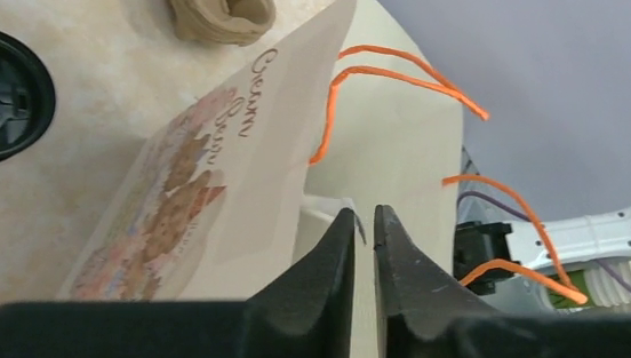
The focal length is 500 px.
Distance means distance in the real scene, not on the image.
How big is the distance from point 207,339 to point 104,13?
518 mm

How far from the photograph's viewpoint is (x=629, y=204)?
79.6cm

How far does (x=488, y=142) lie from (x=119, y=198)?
65.6 cm

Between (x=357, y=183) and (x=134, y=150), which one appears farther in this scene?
(x=134, y=150)

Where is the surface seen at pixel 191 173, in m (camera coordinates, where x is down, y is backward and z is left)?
(-0.004, -0.323, 0.078)

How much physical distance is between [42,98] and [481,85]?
0.66 metres

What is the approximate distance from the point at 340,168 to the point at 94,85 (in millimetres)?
235

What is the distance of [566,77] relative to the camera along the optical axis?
0.74 meters

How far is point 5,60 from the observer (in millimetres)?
365

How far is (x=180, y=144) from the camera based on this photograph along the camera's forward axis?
381 millimetres

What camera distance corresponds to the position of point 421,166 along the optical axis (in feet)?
1.12

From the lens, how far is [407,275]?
0.09 metres

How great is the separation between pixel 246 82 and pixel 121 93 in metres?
0.19

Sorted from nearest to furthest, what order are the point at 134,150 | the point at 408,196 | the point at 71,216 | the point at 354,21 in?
the point at 354,21 < the point at 408,196 < the point at 71,216 < the point at 134,150

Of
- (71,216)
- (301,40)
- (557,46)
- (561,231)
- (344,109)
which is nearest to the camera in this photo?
(301,40)

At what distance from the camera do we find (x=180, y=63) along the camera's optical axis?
1.725 feet

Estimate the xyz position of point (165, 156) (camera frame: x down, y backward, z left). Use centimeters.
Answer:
(-1.8, -39.4, 11.5)

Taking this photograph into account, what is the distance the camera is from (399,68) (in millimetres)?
331

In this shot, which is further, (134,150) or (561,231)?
(561,231)

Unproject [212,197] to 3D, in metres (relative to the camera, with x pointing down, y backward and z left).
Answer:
(0.010, -0.277, 0.056)

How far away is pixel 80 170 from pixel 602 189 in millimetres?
787

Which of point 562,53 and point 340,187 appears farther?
point 562,53

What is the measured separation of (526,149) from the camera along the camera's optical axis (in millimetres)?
841
